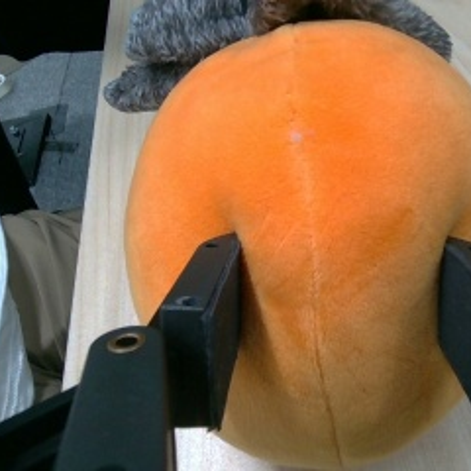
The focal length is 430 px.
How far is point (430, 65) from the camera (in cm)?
9.5
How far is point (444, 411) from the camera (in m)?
0.097
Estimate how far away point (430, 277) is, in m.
0.088
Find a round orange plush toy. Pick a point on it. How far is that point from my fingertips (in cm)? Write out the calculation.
Where the fingertips would meet: at (329, 260), depth ≈ 11.2 cm
Round orange plush toy: at (326, 152), depth ≈ 8.3 cm
Forward = object depth − fingertip depth = 8.3 − 11.2 = -2.9 cm
Right of the fingertips ≈ -0.3 cm
Down from the fingertips ≈ -2.3 cm
Straight-line distance = √(forward² + right² + down²) = √((-2.9)² + (-0.3)² + (-2.3)²) = 3.7 cm
